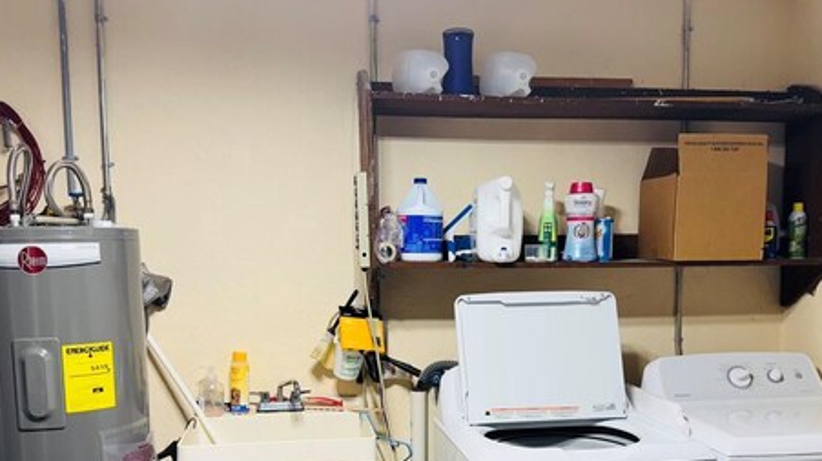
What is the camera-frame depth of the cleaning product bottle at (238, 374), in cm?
242.4
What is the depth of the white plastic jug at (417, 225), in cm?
229.9
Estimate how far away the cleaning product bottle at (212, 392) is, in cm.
247.1
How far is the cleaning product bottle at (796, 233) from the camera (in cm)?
255.7
